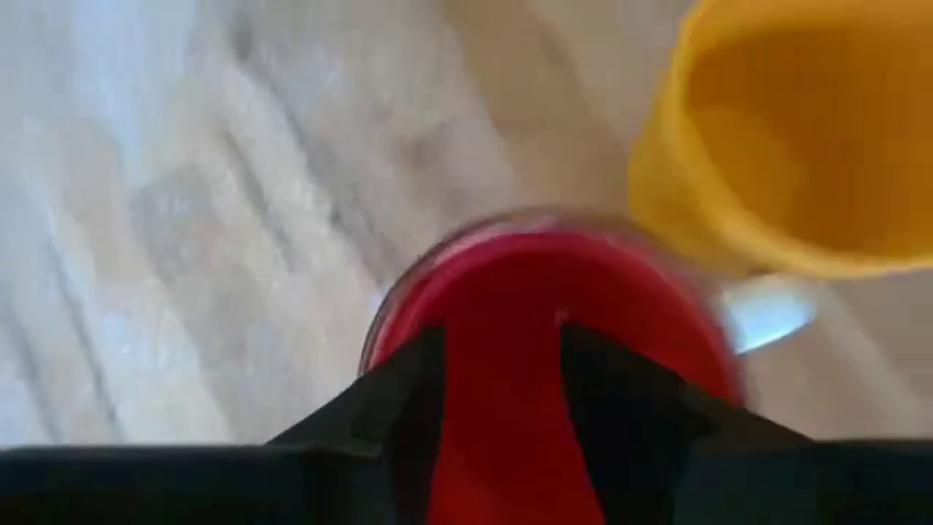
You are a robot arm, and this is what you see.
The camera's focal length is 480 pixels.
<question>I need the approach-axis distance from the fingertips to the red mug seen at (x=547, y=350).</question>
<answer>0.006m.</answer>
